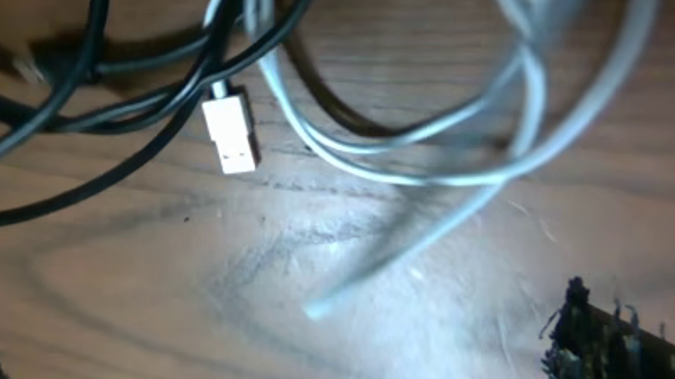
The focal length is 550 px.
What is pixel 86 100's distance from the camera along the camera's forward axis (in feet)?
0.613

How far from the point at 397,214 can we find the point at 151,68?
0.314 feet

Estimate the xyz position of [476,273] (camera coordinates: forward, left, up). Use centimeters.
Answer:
(18.5, -4.4, -2.7)

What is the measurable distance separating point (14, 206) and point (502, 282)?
0.618 ft

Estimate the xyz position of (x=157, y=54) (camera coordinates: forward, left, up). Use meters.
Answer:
(0.174, 0.060, 0.045)

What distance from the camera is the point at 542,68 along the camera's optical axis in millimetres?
158

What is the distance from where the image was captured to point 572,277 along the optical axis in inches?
7.06

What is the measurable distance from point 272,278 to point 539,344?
91 mm

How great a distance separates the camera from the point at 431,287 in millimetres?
190

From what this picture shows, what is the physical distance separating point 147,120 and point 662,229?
15.9cm

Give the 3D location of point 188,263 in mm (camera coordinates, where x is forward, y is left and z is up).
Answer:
(205, 57, -28)

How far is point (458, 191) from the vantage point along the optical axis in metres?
0.175

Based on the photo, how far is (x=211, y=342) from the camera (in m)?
0.217

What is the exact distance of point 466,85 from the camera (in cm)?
16.3

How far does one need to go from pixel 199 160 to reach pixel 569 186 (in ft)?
0.382

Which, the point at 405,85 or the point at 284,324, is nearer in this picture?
the point at 405,85

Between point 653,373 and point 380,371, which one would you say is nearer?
point 653,373

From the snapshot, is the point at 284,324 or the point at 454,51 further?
the point at 284,324

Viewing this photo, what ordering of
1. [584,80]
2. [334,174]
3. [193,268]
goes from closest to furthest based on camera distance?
[584,80] → [334,174] → [193,268]

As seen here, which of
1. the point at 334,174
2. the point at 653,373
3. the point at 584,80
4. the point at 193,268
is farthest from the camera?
the point at 193,268

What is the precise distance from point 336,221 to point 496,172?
0.172ft

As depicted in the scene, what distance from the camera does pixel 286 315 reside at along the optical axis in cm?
20.5

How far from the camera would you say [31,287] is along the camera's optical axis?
0.226 m
